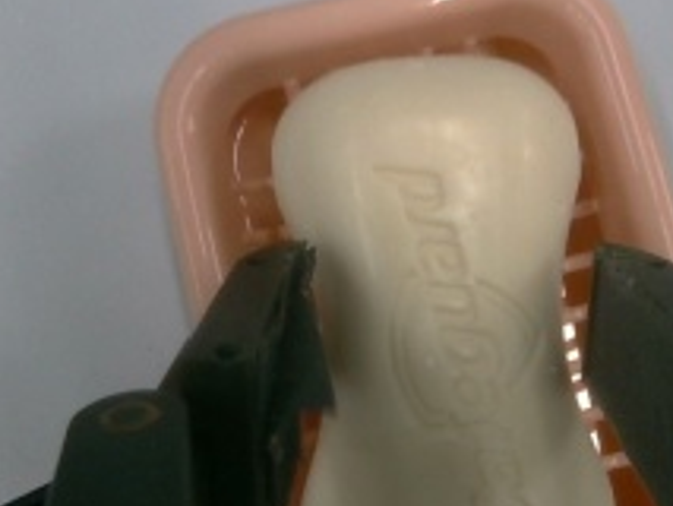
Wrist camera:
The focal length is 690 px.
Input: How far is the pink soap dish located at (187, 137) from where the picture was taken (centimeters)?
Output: 11.9cm
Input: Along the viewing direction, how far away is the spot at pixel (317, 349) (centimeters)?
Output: 9.1cm
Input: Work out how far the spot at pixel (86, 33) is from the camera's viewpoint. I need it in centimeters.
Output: 15.2cm
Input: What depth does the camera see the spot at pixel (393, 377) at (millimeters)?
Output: 87mm
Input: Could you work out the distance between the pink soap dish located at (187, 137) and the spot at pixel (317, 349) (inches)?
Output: 1.9in
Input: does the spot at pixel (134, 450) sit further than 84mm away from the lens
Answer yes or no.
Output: no
